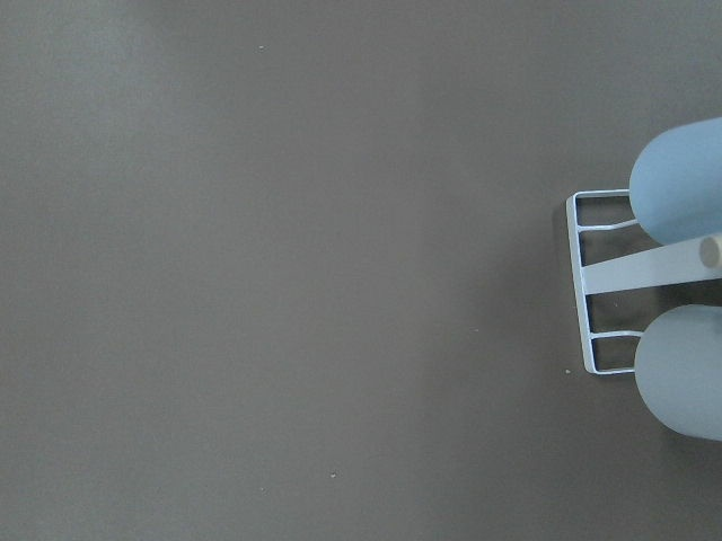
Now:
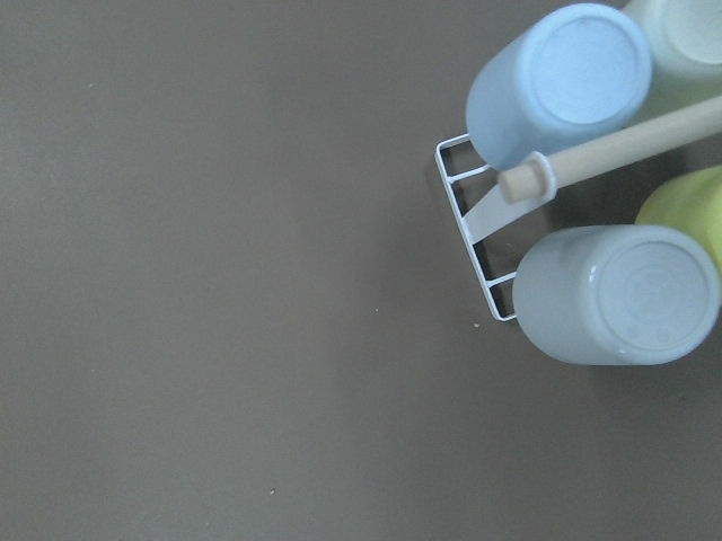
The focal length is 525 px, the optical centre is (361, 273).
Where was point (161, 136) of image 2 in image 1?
[316, 116]
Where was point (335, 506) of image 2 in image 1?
[390, 507]
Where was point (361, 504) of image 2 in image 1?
[415, 512]
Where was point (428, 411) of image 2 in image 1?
[501, 440]
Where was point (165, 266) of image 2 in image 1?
[288, 236]
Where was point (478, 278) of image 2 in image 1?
[580, 328]
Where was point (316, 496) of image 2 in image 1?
[374, 492]
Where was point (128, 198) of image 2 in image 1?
[269, 164]
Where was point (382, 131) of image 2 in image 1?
[524, 167]
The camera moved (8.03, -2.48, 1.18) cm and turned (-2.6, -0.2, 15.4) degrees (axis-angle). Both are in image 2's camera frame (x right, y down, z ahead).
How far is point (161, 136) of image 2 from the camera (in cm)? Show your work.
Same point in image 1: (316, 116)
Lens distortion: small
With the camera's turn undone = (316, 116) rotated by (2.6, 0.2, -15.4) degrees = (273, 108)
Shift in x = 273 - 161 = 112 px
Pixels from centre = 273 - 361 = -88 px
Depth = (focal length * move right - pixels from centre * move ahead) / shift = (525 * 8.03 - (-88) * 1.18) / 112 = (4215.75 - (-103.84)) / 112 = 4319.59 / 112 = 38.6 cm
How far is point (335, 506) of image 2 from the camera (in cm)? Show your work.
Same point in image 1: (390, 507)
Lens distortion: small
With the camera's turn undone = (390, 507) rotated by (2.6, 0.2, -15.4) degrees = (448, 463)
Shift in x = 448 - 335 = 113 px
Pixels from centre = 448 - 361 = 87 px
Depth = (focal length * move right - pixels from centre * move ahead) / shift = (525 * 8.03 - 87 * 1.18) / 113 = (4215.75 - 102.66) / 113 = 4113.09 / 113 = 36.4 cm
